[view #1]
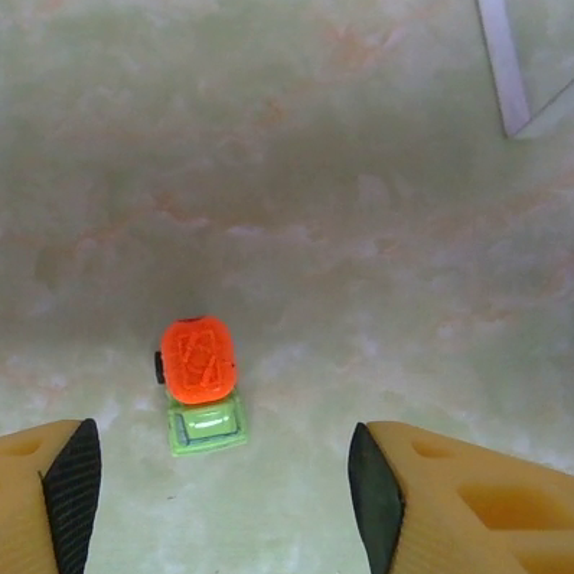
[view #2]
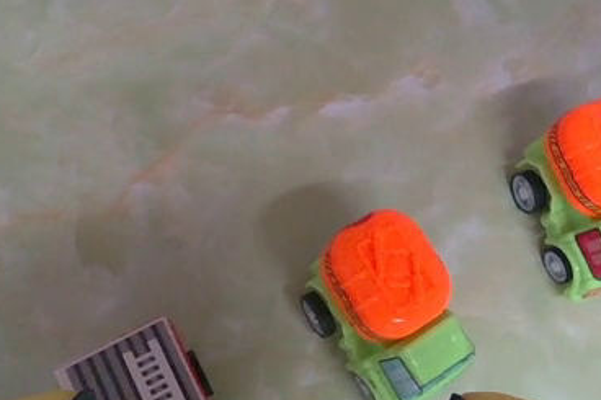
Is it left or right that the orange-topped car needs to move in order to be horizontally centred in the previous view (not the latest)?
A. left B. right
B. right
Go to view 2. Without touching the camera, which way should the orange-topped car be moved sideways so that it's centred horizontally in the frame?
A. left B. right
A. left
